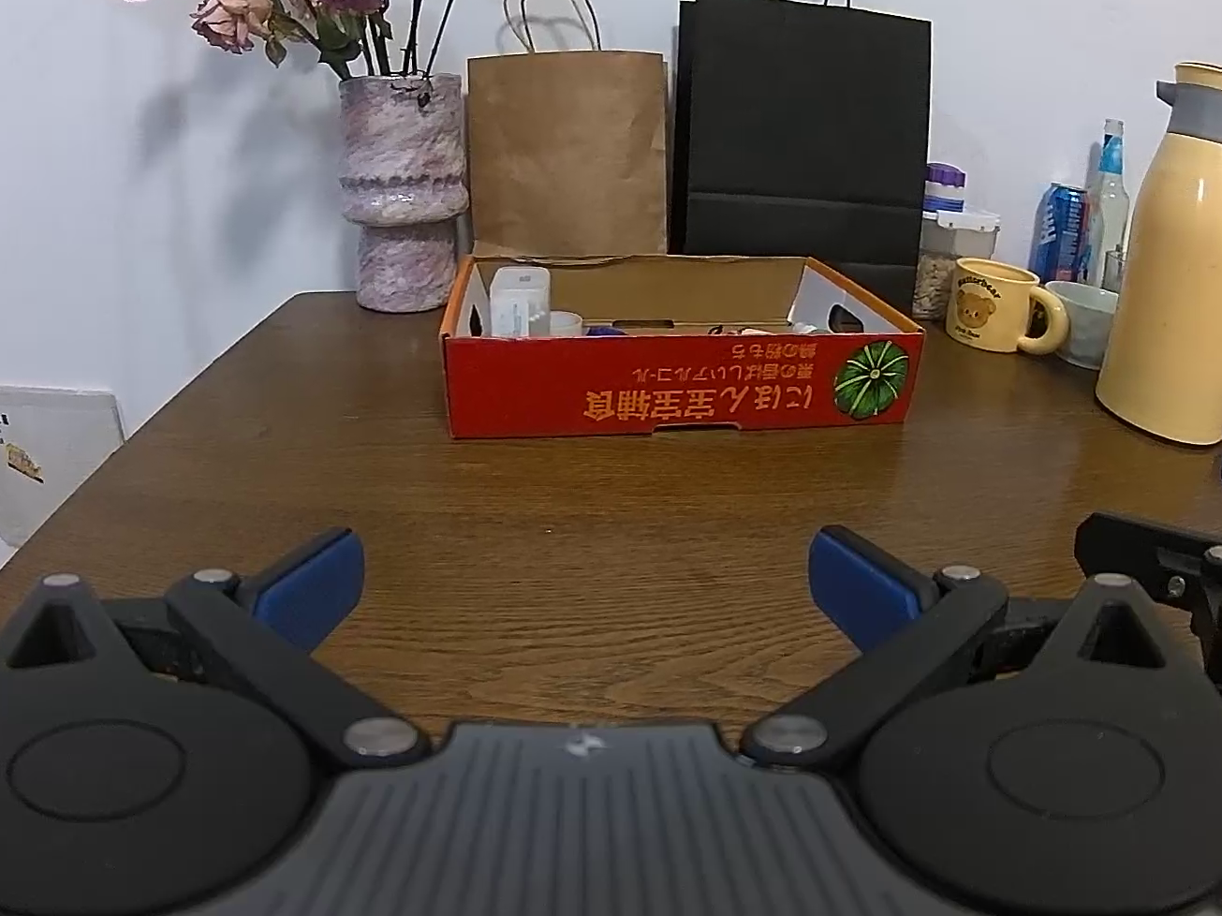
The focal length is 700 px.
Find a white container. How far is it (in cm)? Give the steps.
Position in the image: (520, 300)
Endpoints: (489, 302), (550, 301)
Apparent size = sqrt((550 - 489)^2 + (302 - 301)^2) = 61 px
Physical size ≈ 4.3 cm
Distance = focal length * physical size / apparent size = 700 * 4.3 / 61 = 49.3 cm
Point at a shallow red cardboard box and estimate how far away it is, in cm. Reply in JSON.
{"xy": [682, 387], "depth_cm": 44.3}
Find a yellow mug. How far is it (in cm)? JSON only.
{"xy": [1000, 317], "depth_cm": 61.2}
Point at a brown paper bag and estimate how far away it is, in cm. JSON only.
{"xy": [566, 153], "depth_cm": 68.8}
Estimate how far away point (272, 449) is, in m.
0.42
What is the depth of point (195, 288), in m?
0.80
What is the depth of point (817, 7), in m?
0.60
